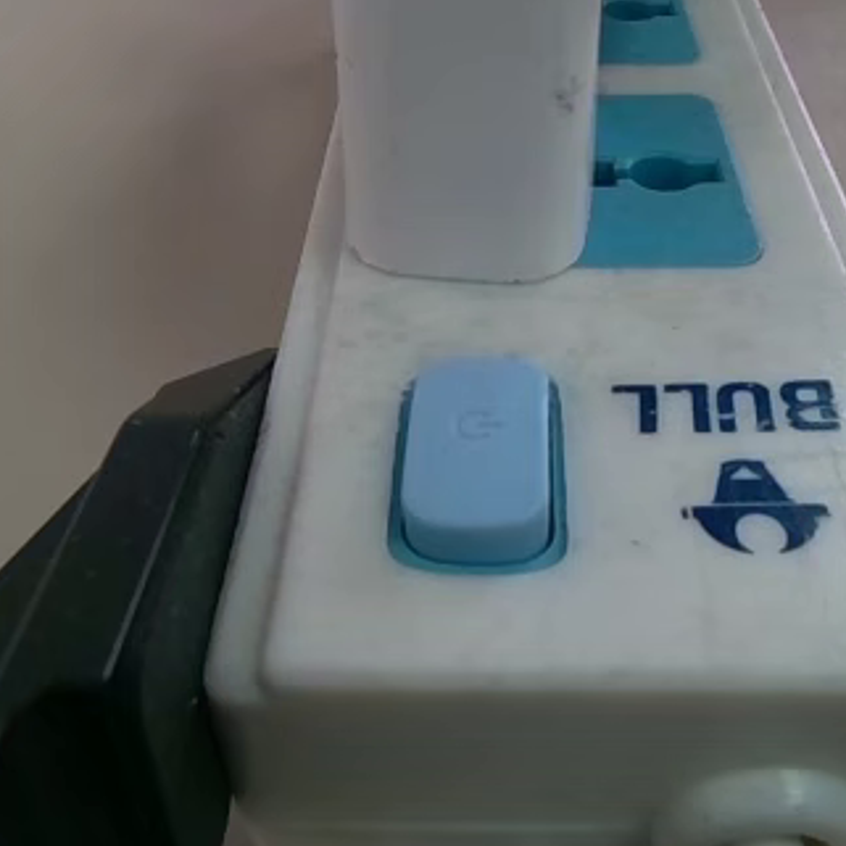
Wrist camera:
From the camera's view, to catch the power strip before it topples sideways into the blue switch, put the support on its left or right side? left
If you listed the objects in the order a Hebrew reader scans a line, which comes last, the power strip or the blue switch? the blue switch
